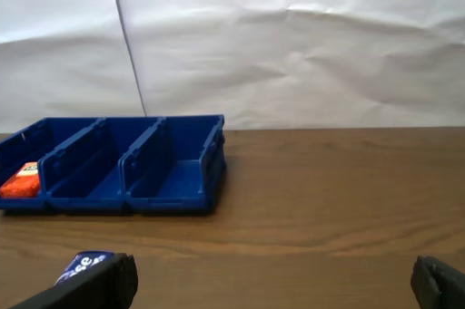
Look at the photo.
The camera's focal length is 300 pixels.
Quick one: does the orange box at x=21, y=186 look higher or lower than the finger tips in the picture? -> higher
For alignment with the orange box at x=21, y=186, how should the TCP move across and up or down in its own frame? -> left 327 millimetres, then down 125 millimetres
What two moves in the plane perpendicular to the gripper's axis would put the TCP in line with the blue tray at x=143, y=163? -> left 179 millimetres, then down 105 millimetres
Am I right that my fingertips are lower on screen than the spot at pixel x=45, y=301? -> no
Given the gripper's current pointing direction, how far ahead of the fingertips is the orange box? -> about 235 millimetres
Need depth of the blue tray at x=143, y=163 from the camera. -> about 384 millimetres
